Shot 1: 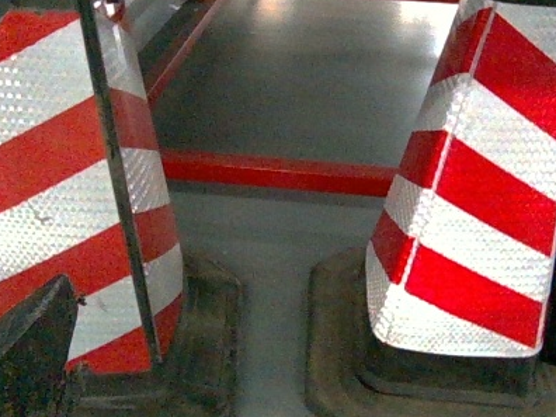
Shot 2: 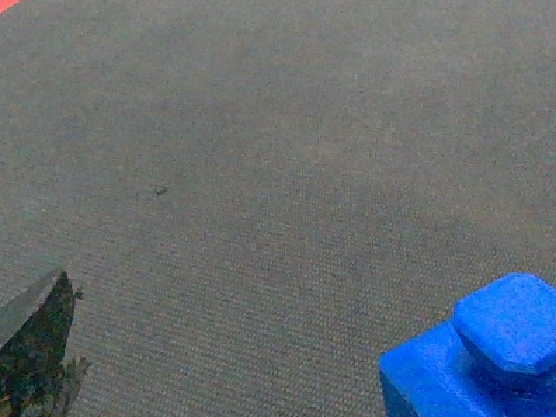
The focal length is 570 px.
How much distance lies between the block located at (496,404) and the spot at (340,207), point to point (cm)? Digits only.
16.4
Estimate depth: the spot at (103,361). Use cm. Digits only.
22.4
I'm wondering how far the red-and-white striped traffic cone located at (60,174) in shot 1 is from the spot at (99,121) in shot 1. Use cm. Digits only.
6.7
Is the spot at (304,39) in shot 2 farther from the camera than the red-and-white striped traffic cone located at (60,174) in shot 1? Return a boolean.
false
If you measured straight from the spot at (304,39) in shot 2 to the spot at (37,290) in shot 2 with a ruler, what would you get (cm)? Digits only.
33.5
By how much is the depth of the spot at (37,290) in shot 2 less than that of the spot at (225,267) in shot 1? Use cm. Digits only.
78.5
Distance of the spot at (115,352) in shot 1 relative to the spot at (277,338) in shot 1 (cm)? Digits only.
27.3
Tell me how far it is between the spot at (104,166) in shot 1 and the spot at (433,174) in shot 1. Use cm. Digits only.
33.7
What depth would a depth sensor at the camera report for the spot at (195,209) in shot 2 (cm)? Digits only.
28.1
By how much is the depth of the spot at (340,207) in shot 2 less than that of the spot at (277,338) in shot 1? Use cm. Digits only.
57.0
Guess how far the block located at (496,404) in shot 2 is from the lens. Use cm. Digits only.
11.0
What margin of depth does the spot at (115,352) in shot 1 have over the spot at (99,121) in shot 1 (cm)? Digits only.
13.6
